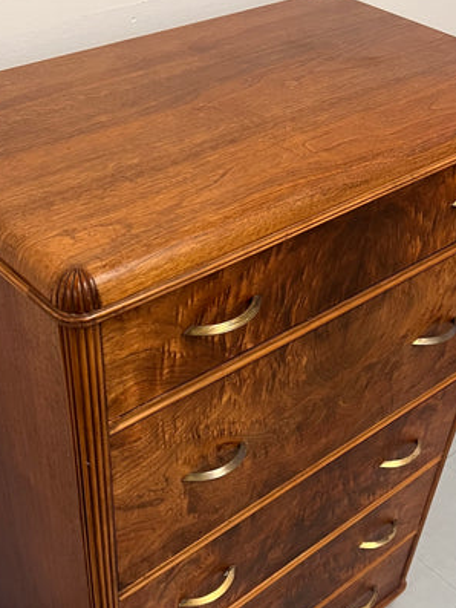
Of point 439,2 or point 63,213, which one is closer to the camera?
point 63,213

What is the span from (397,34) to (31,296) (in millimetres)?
650

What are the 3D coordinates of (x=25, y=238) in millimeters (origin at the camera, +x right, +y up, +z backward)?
(-157, 50, -608)

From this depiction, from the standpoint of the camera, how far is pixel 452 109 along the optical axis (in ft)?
2.76

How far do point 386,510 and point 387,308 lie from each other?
484mm

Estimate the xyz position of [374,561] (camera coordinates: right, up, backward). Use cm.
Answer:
(25, -44, -130)

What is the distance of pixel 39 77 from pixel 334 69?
33cm

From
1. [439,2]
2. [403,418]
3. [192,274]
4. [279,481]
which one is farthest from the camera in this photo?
[439,2]

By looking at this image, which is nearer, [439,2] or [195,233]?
[195,233]

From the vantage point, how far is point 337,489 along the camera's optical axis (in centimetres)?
105

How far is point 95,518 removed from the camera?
0.72m

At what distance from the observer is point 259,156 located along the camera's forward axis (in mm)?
732

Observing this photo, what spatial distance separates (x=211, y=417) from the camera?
0.76 m

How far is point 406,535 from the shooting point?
1.37 meters

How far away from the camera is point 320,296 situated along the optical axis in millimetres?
782

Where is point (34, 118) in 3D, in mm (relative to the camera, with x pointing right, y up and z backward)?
(-190, 179, -782)

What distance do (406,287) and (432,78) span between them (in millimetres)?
232

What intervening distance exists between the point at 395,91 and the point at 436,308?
0.27m

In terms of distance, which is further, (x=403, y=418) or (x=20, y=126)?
(x=403, y=418)

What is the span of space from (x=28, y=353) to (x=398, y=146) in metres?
0.40

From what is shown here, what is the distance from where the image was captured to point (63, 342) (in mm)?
602

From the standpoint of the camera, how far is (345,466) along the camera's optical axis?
1.03m

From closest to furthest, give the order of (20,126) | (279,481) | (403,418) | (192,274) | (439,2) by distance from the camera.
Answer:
(192,274)
(20,126)
(279,481)
(403,418)
(439,2)
